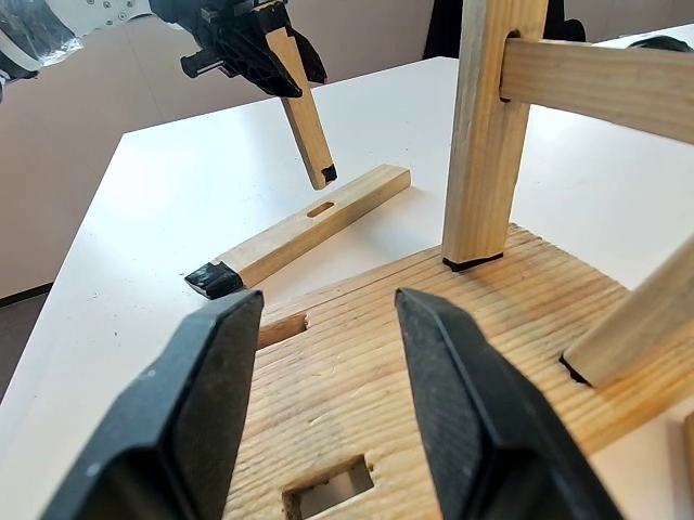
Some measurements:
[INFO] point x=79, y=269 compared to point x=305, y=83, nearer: point x=305, y=83
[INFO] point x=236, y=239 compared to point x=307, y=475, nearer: point x=307, y=475
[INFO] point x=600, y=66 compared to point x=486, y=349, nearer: point x=486, y=349
